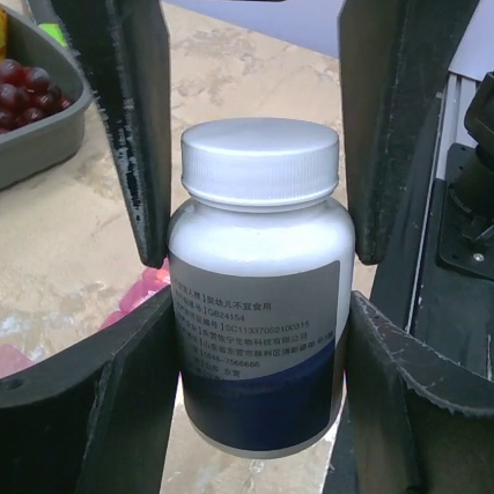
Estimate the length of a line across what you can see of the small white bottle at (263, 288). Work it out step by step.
Actual span ≈ 4.5 cm
Edges: (172, 288), (351, 288)
Span in pixels = 351 - 172 = 179 px
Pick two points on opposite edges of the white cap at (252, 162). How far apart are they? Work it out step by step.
Actual span ≈ 3.6 cm
Edges: (183, 162), (338, 162)
Span in pixels = 338 - 183 = 155 px
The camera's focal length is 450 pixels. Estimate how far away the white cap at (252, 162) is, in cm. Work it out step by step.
Distance from the camera = focal length · actual span / span in pixels = 450 · 3.6 / 155 = 10.5 cm
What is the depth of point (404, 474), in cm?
7.3
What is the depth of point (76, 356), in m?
0.09
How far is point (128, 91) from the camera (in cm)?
8.8
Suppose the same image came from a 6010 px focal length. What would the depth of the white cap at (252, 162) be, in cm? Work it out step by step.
Distance from the camera = focal length · actual span / span in pixels = 6010 · 3.6 / 155 = 139.6 cm
